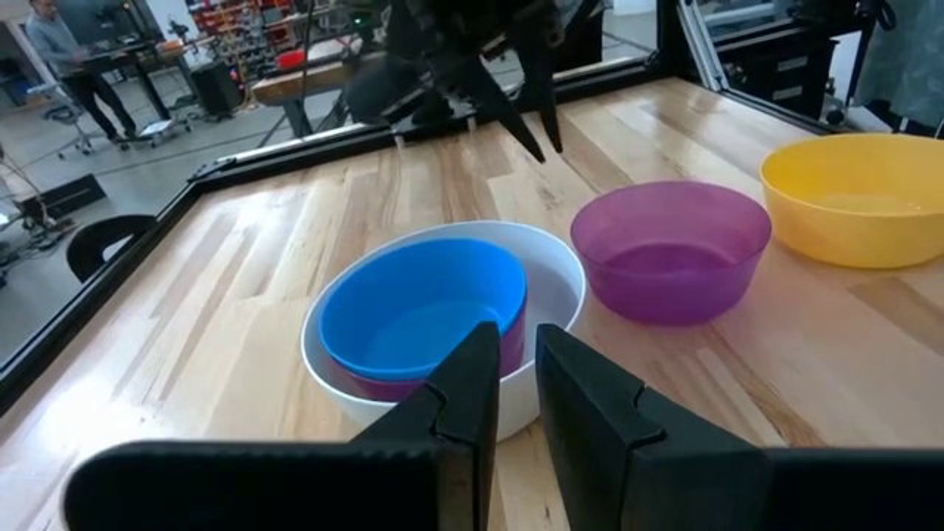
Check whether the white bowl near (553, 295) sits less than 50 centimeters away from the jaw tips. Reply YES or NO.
YES.
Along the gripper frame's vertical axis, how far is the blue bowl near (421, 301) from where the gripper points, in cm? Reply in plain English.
For the arm to point straight at the blue bowl near (421, 301), its up/down shift in the end effector's frame is 8.1 centimeters down.
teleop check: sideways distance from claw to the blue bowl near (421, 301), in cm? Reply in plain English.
Seen from the wrist camera, the blue bowl near (421, 301) is offset from the fingertips by 5.0 centimeters left.
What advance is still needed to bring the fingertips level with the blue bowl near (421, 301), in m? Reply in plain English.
The fingertips would come level with the blue bowl near (421, 301) after a forward move of 0.214 meters.
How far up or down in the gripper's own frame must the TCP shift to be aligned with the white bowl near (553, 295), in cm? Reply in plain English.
In the tool frame, the vertical correction needed to align with the white bowl near (553, 295) is 6.3 centimeters down.
